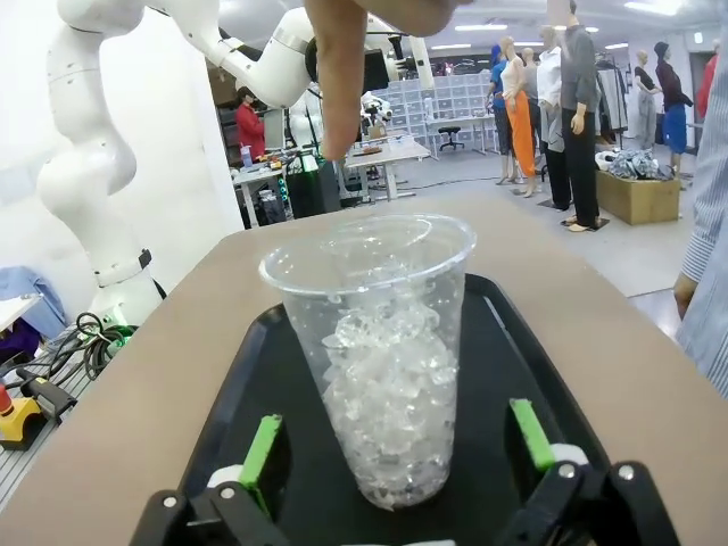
How far away from the viewer does the point at (672, 156) sit? Answer: 11.6ft
Is it the cup near (381, 364) or the point at (618, 380) that's farther from the camera? Answer: the point at (618, 380)
camera to the point at (279, 216) distance pls Answer: 12.4ft
The point at (51, 402): less than 3ft from camera? Answer: yes
